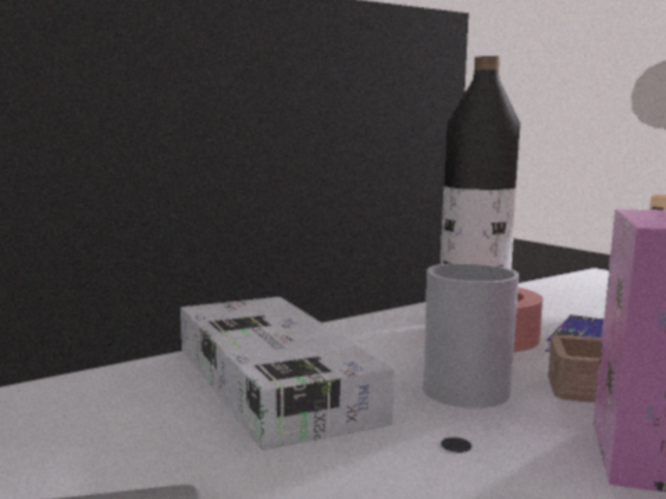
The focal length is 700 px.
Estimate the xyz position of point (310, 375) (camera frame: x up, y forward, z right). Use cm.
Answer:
(-9.6, 52.4, -1.7)

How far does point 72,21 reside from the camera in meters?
0.902

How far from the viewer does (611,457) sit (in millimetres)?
465

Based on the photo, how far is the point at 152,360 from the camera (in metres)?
0.691

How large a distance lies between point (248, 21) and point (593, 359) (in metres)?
0.719

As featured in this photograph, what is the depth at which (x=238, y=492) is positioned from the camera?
1.463 feet

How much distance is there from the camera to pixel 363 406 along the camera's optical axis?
536mm

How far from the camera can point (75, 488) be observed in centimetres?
44.6

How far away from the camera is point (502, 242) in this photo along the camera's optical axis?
862 millimetres

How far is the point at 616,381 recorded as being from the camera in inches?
18.33

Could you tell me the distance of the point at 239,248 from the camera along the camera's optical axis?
1104 millimetres

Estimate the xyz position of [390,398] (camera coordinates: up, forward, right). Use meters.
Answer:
(-0.117, 0.545, 0.044)

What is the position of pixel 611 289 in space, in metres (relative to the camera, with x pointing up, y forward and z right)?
(-0.030, 0.518, 0.203)
